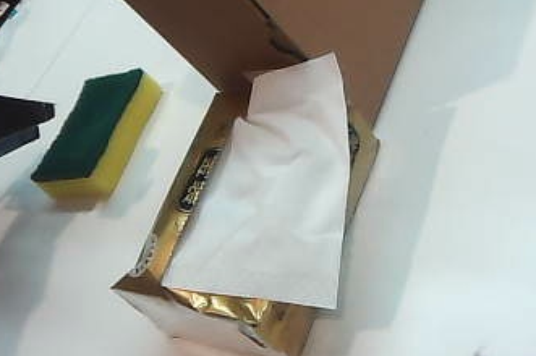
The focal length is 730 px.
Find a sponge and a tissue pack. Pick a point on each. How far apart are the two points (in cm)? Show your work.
Sponge: at (83, 164), depth ≈ 54.9 cm
Tissue pack: at (251, 326), depth ≈ 33.6 cm
Difference across the image ≈ 14.8 cm
Depth difference = 54.9 - 33.6 = 21.3 cm
Total distance = √(difference across the image² + depth difference²) = √(14.8² + 21.3²) = 25.9 cm
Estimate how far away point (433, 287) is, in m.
0.35
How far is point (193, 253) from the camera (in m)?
0.37
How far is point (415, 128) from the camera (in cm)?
42.0
